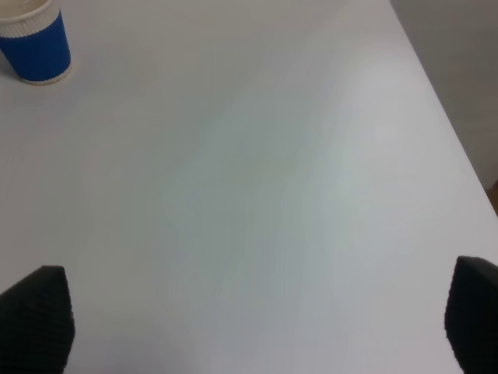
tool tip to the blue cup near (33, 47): 0.44 metres
